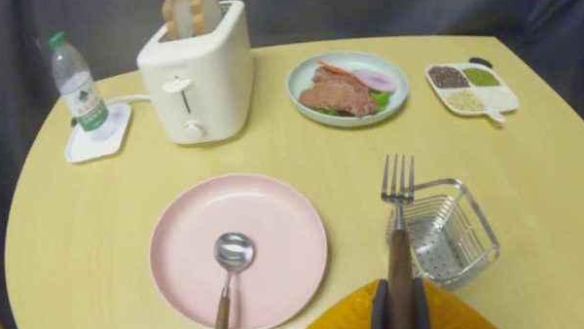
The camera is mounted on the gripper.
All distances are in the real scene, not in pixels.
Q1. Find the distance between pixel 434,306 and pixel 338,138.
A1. about 14.8 inches

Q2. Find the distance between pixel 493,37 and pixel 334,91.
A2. about 23.8 inches

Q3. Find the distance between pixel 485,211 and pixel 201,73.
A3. about 16.1 inches

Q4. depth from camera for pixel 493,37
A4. about 27.5 inches

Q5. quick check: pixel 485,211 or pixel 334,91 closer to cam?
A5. pixel 485,211

